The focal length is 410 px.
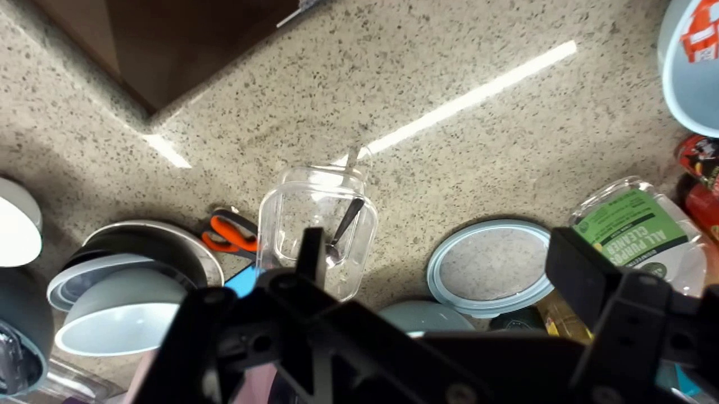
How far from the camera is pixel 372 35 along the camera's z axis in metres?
0.381

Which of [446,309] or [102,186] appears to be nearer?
[102,186]

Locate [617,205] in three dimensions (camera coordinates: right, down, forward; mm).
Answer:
(290, 2, 468)

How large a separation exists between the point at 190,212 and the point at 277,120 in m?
0.179

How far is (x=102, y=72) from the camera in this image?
427 mm

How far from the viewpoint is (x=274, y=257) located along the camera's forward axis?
56.0 cm

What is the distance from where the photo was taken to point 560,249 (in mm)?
152

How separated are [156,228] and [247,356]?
44.0 cm

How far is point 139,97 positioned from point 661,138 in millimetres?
583

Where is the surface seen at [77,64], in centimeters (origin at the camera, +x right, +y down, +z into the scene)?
(-28.2, -13.8, 40.9)

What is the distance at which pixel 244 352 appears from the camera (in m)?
0.112

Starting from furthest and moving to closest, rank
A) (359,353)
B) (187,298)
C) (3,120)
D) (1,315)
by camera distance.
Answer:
1. (1,315)
2. (3,120)
3. (187,298)
4. (359,353)

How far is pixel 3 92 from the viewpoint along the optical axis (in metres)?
0.417

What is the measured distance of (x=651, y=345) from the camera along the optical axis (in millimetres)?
85

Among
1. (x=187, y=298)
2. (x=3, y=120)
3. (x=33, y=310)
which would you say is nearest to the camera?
(x=187, y=298)

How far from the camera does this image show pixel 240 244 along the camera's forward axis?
1.732 ft

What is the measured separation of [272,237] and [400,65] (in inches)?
10.83

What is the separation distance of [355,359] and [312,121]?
0.376m

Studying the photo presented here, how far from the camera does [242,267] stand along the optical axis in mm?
581

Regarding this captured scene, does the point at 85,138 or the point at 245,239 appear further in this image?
the point at 245,239

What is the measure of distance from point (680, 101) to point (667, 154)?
10.9 cm

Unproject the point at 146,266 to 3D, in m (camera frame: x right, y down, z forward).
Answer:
(-0.250, 0.074, 0.478)

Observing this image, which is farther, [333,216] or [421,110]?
[333,216]
